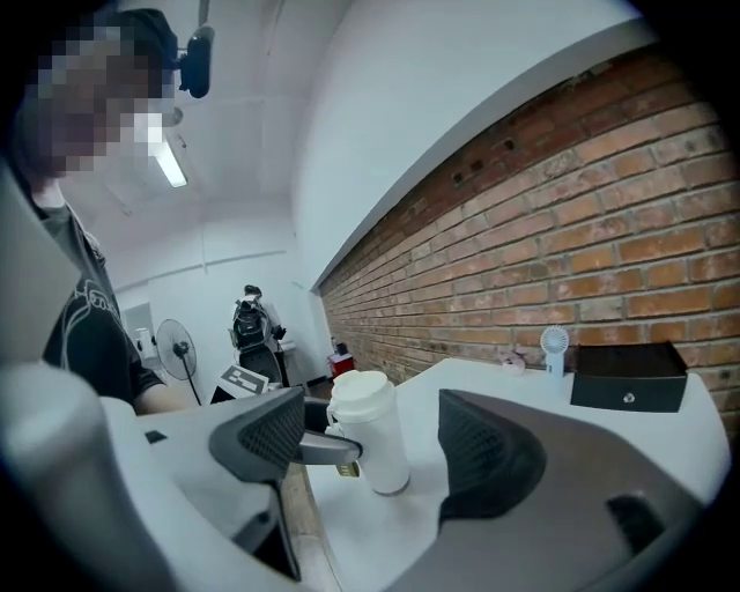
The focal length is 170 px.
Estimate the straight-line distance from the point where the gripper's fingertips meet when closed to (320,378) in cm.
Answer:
267.5

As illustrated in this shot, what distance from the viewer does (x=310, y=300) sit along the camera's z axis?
95.04 inches

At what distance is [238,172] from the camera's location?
5.430 feet

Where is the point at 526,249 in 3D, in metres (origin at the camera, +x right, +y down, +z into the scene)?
(0.405, -0.131, 0.351)

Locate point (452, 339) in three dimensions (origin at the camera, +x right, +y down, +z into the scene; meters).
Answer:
(0.321, 0.153, 0.628)

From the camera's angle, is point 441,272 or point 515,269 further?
point 441,272

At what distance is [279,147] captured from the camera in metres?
1.529

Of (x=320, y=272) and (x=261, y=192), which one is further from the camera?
(x=261, y=192)

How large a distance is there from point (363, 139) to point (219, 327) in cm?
255.7

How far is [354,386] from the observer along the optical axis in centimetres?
20.6

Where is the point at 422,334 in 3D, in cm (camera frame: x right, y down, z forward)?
(24.4, 16.2, 77.8)

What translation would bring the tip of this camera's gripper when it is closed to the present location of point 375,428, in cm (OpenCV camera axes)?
(1.3, 9.4, 6.7)

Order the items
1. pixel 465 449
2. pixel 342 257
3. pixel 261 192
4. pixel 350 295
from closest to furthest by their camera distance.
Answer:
pixel 465 449, pixel 342 257, pixel 350 295, pixel 261 192

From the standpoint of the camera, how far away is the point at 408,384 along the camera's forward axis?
1.767 ft

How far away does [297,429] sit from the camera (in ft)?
0.244

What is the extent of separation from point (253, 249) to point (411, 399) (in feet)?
8.725

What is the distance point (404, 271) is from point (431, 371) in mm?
457

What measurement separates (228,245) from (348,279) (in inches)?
77.93

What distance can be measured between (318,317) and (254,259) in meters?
1.234

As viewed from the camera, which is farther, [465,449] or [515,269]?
[515,269]

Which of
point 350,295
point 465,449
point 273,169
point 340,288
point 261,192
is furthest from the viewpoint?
point 261,192

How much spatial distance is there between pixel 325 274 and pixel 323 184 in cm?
83.4

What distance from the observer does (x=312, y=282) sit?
2.039 metres

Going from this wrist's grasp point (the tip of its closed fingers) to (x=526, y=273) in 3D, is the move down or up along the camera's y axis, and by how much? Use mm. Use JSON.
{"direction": "up", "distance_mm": 122}

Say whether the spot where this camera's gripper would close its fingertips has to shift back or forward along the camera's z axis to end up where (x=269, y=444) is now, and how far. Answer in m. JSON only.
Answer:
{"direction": "back", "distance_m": 0.054}

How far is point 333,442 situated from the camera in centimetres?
15.9

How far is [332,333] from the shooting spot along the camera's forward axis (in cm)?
233.9
